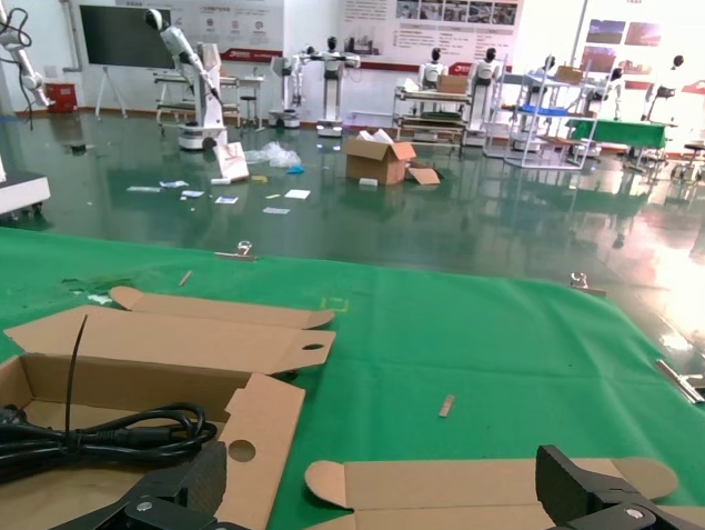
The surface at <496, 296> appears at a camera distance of 0.68 meters.
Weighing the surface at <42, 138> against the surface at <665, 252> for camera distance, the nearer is the surface at <665, 252>.
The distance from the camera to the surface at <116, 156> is 4.31 meters.
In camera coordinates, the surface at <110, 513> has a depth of 0.10 meters.
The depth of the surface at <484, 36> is 5.29 meters.
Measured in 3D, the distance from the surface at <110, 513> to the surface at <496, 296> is 0.64 meters.
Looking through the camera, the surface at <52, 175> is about 3.68 meters away.
